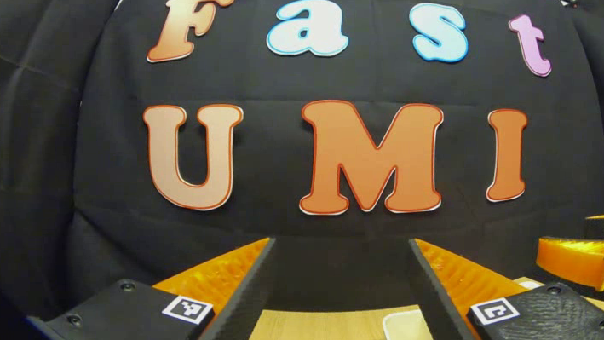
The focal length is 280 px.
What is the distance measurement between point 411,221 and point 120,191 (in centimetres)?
90.5

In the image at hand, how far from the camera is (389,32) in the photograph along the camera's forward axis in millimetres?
684

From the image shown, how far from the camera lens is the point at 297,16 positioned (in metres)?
0.717

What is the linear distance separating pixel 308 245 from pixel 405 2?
35.66 inches

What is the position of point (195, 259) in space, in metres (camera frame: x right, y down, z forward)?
(-0.332, 0.321, 0.761)

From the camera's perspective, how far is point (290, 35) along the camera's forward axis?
704 mm

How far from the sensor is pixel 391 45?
2.246 feet

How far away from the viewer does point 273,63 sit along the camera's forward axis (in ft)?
2.332

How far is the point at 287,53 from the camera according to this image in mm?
704

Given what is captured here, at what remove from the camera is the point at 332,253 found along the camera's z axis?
729mm

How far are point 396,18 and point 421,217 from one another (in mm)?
688

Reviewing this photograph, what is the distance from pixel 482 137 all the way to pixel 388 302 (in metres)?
0.652

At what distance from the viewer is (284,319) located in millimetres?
731

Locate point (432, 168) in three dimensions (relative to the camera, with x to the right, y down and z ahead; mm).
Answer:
(348, 4, 677)

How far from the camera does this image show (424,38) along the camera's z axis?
26.13 inches

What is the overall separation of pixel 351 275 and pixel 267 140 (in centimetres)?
49.6

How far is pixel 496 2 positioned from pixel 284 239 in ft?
3.999

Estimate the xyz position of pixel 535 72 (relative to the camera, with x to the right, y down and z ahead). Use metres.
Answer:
(0.824, -0.359, 0.643)
